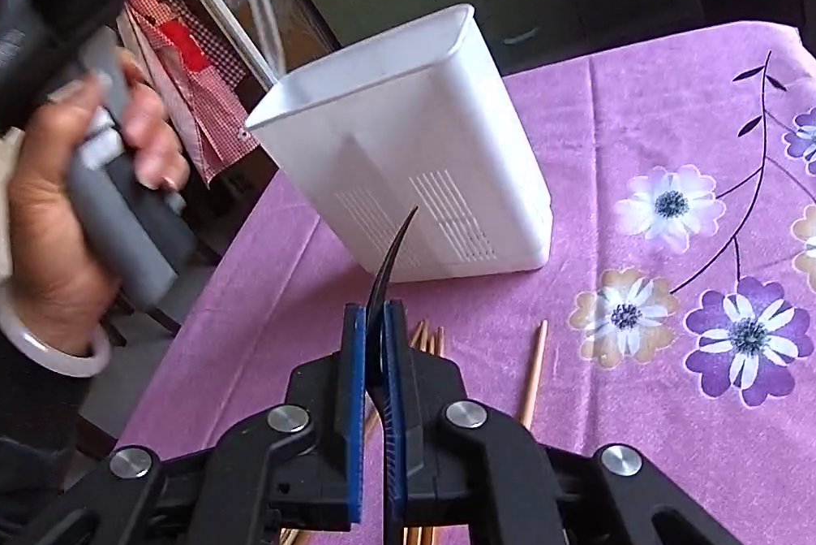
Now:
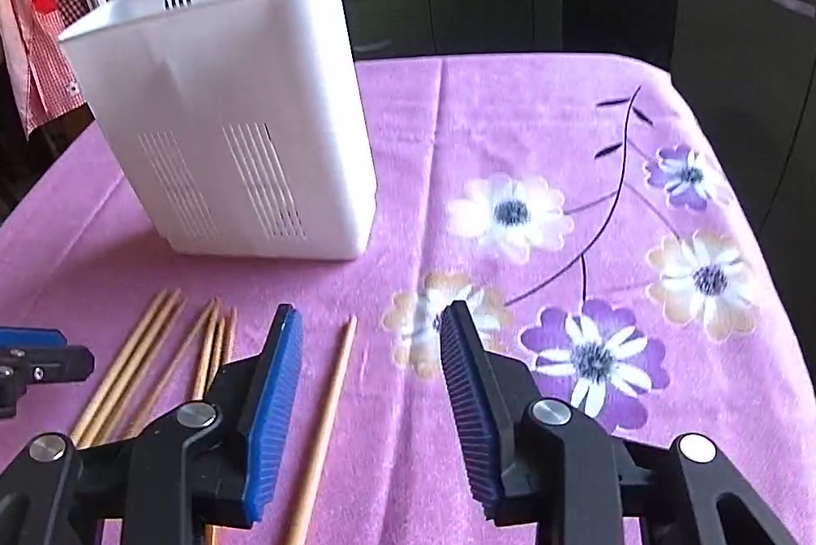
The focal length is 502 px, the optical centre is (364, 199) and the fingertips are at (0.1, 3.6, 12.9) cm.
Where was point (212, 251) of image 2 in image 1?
[414, 278]
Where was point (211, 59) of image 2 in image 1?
[390, 126]
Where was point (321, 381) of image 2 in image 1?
[521, 380]
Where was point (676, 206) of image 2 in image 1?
[815, 173]
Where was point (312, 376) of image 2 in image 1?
[514, 377]
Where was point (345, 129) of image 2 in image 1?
[513, 157]
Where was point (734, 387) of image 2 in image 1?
out of view
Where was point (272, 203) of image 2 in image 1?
[462, 231]
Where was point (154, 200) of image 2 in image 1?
[357, 242]
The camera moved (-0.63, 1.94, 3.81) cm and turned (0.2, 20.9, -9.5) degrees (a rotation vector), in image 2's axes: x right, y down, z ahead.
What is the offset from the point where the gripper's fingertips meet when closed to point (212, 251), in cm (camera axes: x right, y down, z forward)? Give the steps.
Match in image 1: (414, 278)
Lens distortion: small
With the camera's turn undone = (414, 278) rotated by (-0.2, -20.9, 9.5) degrees = (214, 274)
Disparity in y = 274 - 251 = 23 px
Pixels from centre = 274 - 199 = 75 px
Depth = (focal length × move down - pixels from centre × move ahead) / disparity = (502 × 1.94 - 75 × 3.81) / 23 = (973.88 - 285.75) / 23 = 688.13 / 23 = 29.9 cm
Right of the camera ≈ -9.4 cm
Down from the camera ≈ 3.2 cm
Offset = (right, down, depth) - fingertips = (-9.4, 3.2, 29.9) - (0.1, 3.6, 12.9) = (-9.5, -0.4, 17.0) cm
Between the fingers? no
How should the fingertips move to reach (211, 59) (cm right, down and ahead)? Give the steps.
Match in image 1: (390, 126)
Lens distortion: too large to triangulate
Estimated depth ≈ 20.2 cm
Right of the camera ≈ -6.6 cm
Down from the camera ≈ -6.0 cm
Offset = (right, down, depth) - fingertips = (-6.6, -6.0, 20.2) - (0.1, 3.6, 12.9) = (-6.7, -9.6, 7.3) cm
Between the fingers? no
